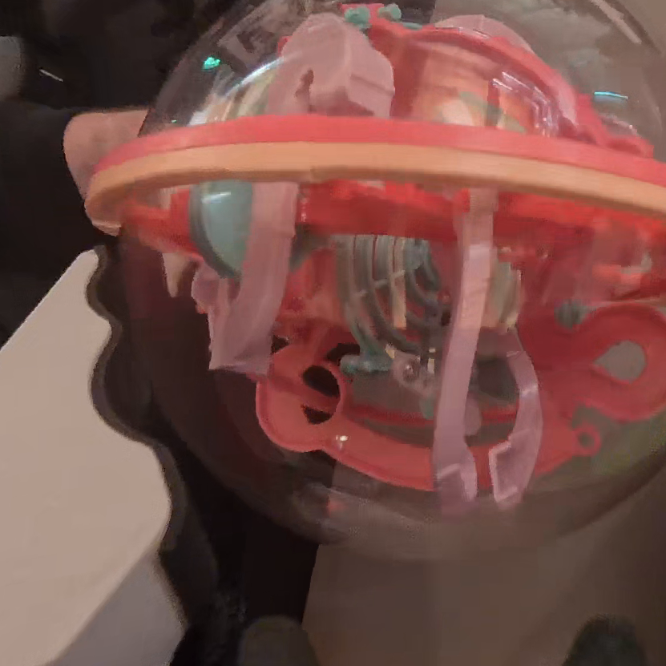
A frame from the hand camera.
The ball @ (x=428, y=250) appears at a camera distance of 4.5 in.
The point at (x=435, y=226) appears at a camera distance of 4.2 in.
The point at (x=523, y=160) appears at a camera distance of 3.6 in.
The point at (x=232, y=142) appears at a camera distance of 4.1 in.
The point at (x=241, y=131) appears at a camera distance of 4.1 in.
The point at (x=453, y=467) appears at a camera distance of 4.9 in.
